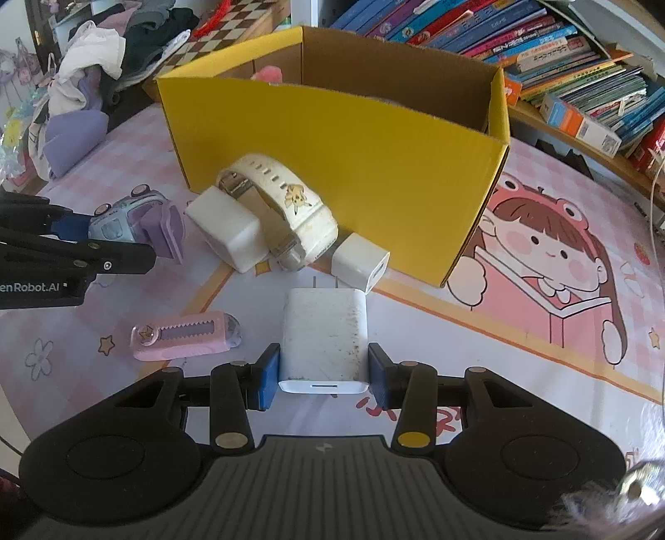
Of the two, the white watch and the small white USB plug, the one nearest the camera is the white watch.
From the lens, the white charger is about thirteen centimetres away.
Measured across, the white charger comes to four centimetres.
Looking through the camera, the pink comb-like case is about seventeen centimetres away.
